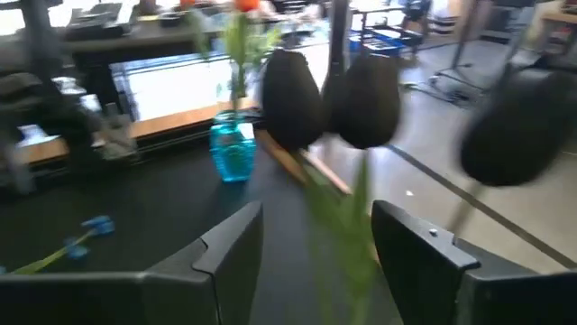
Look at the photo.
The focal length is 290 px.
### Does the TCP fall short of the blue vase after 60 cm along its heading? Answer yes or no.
no

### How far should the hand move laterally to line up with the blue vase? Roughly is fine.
12 cm left

